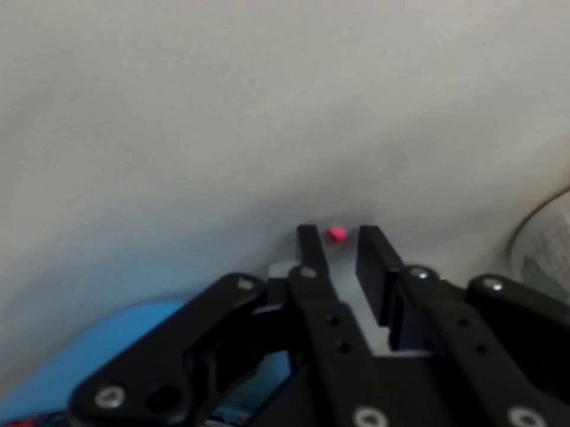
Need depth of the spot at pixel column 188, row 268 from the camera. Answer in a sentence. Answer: Measured from the camera, the spot at pixel column 188, row 268 is 0.180 meters away.
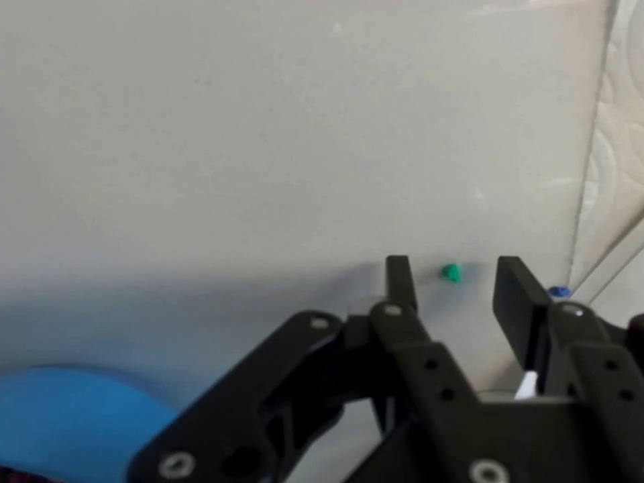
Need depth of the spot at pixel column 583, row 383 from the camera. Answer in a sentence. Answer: Measured from the camera, the spot at pixel column 583, row 383 is 0.088 meters away.
